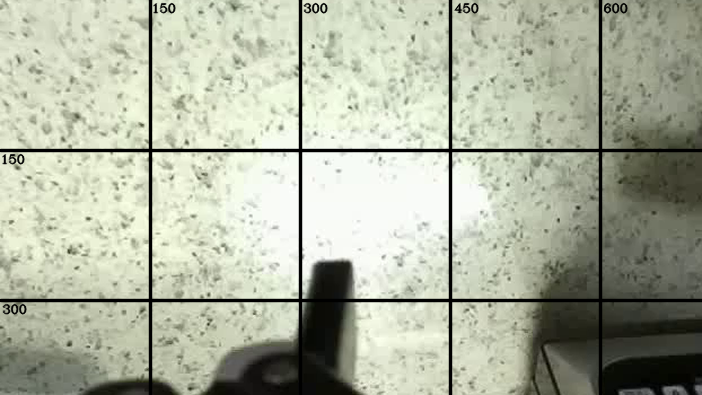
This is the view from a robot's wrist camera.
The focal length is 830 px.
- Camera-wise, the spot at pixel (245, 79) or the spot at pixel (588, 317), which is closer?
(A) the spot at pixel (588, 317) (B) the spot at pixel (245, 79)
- B
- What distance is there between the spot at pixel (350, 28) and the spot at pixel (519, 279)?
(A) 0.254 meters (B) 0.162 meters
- B
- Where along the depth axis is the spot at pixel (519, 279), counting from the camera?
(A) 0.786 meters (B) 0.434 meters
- B
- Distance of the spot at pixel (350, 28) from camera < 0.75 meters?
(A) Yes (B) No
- A
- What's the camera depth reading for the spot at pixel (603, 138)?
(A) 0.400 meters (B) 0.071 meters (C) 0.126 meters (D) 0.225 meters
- A
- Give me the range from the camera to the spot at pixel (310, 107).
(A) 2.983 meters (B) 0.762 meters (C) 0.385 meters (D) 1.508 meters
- C
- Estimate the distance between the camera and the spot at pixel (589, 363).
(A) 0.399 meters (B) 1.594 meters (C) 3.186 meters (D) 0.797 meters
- A
